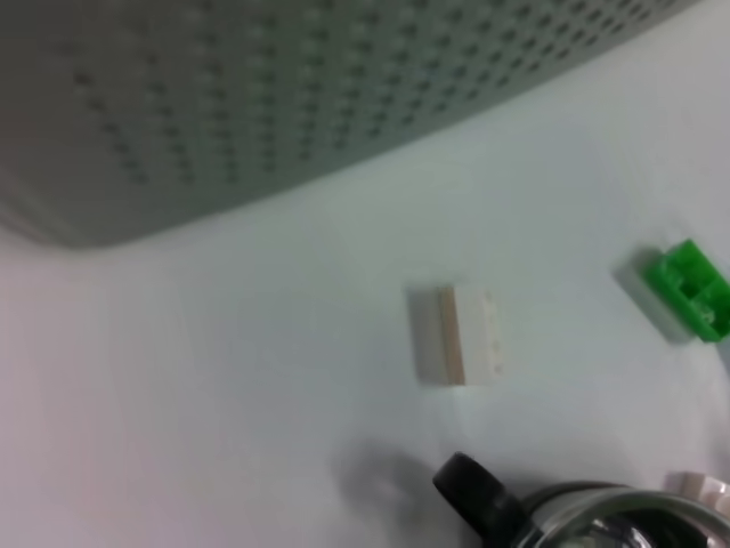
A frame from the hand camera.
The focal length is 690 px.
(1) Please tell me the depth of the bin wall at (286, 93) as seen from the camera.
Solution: 148 mm
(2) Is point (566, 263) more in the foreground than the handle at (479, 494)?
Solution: No
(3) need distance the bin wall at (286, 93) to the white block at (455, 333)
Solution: 103 mm
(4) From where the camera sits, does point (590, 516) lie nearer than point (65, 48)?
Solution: No
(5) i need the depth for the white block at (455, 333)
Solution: 221 mm
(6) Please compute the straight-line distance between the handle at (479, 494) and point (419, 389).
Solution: 46 mm
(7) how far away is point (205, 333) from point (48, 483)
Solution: 61 mm
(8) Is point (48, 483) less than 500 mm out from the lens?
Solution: Yes
